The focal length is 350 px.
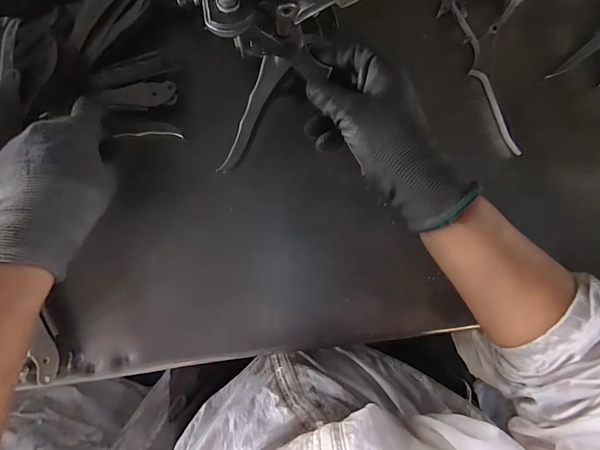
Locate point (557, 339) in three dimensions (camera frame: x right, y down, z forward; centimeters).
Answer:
(17.4, 7.5, 24.9)

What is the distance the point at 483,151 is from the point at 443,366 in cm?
26.9

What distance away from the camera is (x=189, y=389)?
47.0cm

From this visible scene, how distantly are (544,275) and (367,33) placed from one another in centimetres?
27.5

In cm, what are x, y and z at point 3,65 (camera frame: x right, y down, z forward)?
(-25.1, -13.6, 28.5)

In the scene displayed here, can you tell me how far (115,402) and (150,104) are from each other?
86.3 centimetres

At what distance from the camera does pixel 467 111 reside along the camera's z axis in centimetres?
35.4

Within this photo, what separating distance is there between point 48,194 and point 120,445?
758 mm

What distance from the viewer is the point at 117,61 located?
34.1 cm

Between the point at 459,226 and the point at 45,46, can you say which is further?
the point at 45,46

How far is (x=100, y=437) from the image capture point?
77.9 centimetres

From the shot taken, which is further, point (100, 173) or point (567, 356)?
point (100, 173)

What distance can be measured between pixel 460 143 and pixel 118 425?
3.013 feet

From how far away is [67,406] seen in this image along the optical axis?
0.829m

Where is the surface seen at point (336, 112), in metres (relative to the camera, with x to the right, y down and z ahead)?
(0.028, -0.087, 0.264)

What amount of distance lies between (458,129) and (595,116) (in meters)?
0.144

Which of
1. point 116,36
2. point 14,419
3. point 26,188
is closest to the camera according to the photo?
point 26,188

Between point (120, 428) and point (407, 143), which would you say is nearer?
point (407, 143)

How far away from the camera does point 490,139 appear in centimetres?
35.6

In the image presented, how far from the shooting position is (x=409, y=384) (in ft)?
1.185

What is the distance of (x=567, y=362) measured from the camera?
241mm

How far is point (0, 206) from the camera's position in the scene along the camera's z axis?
22.8cm

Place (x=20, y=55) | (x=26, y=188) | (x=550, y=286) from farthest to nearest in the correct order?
(x=20, y=55)
(x=550, y=286)
(x=26, y=188)
